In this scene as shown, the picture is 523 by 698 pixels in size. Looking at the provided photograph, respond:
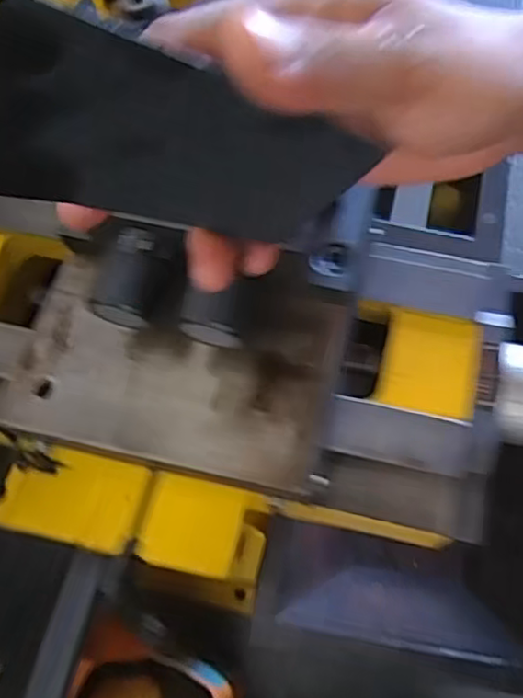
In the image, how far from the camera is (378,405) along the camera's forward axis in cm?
32.6

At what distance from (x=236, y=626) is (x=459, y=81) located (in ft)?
2.62

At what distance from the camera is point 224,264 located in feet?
0.74

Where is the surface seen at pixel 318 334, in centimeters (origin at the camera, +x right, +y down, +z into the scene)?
(2.9, -0.9, 32.1)

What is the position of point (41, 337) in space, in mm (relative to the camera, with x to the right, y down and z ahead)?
(-106, -9, 340)

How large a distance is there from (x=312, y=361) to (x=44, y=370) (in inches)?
5.07

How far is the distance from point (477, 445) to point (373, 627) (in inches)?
20.92

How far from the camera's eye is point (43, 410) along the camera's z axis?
327 mm

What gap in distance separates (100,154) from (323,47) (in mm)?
72

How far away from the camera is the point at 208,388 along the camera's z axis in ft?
1.04

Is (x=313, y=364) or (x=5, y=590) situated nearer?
(x=313, y=364)

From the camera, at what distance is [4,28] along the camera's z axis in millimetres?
142

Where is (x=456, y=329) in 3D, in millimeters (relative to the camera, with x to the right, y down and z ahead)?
(104, -11, 336)

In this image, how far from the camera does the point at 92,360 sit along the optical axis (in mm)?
330

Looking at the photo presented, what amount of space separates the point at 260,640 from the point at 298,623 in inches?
1.73

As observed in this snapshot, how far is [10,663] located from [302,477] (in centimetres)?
54.3

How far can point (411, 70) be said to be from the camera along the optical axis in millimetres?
172

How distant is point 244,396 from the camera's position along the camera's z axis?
12.38 inches

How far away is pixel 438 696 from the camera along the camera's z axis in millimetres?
753
